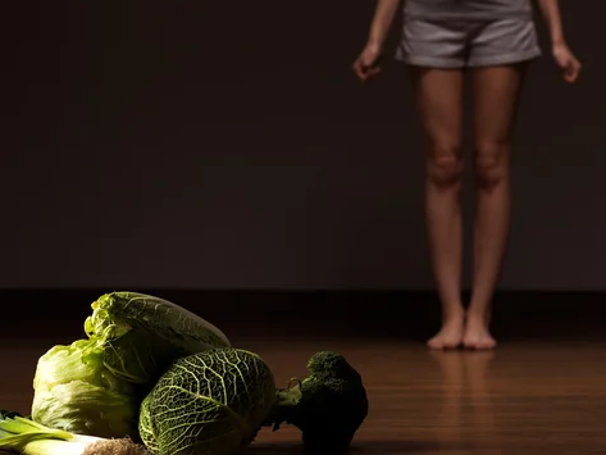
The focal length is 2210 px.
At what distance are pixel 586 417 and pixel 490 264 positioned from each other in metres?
1.80

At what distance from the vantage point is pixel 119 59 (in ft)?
24.8

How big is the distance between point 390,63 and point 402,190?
434 millimetres

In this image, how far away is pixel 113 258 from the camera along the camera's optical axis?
7588mm

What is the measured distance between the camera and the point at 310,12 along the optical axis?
749cm

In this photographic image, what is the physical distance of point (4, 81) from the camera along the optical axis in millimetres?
7569

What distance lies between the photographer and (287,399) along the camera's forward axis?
330 cm

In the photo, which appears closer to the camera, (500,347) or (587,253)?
(500,347)

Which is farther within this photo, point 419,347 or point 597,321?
point 597,321

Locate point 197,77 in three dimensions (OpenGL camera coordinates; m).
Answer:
(-0.36, 0.51, -7.55)

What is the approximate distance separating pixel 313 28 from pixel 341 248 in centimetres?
75

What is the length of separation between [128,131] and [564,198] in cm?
150

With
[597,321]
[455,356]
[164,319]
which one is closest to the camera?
[164,319]

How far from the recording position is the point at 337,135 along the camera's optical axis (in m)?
7.51

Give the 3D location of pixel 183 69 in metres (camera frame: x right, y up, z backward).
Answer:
(-0.41, 0.54, -7.55)

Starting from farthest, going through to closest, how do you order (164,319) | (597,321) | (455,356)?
1. (597,321)
2. (455,356)
3. (164,319)

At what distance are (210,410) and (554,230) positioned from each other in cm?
461

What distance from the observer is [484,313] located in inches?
219

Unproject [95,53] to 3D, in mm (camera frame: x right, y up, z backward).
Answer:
(-711, 597, -7574)

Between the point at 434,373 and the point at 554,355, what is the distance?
597mm

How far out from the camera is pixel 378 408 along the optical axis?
3968mm

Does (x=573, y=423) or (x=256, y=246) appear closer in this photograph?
(x=573, y=423)

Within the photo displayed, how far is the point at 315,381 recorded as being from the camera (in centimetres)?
334
